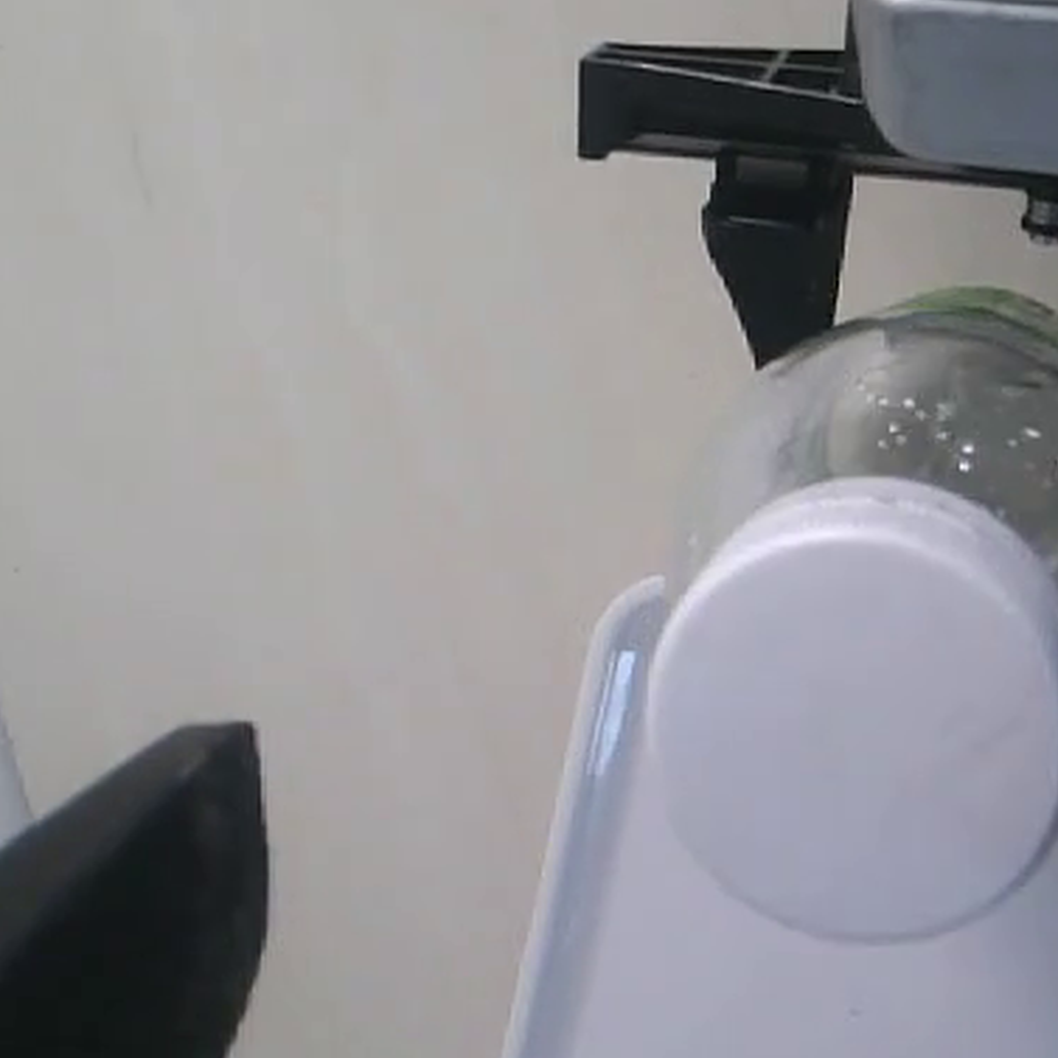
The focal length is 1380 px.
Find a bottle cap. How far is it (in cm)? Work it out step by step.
Pixel: (862, 683)
Endpoints: (862, 478), (862, 938)
Apparent size = 938 − 478 = 460 px
Real size ≈ 4.2 cm
Distance from the camera = focal length × real size / apparent size = 1380 × 4.2 / 460 = 12.6 cm
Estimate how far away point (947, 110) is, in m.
0.171
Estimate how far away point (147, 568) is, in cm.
46.1
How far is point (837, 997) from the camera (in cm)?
37.6
